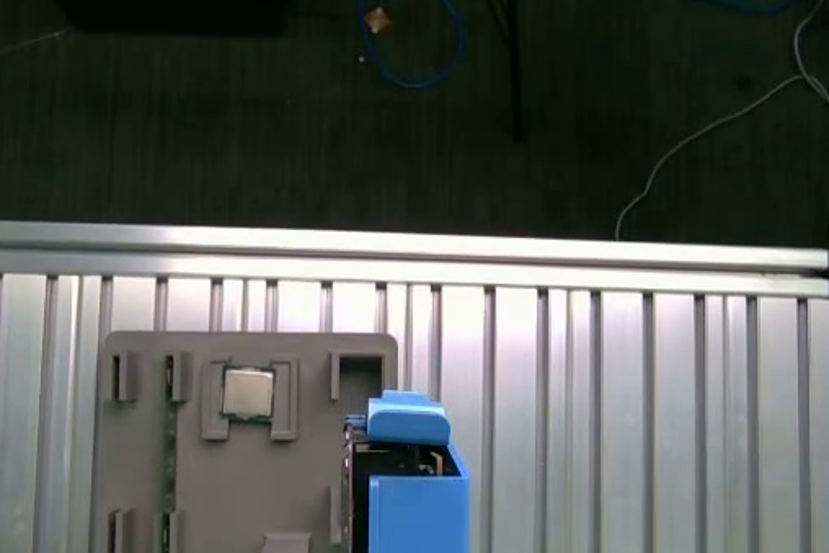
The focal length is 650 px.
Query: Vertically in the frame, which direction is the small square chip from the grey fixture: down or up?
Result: Up.
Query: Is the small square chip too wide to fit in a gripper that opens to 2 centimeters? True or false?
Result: True.
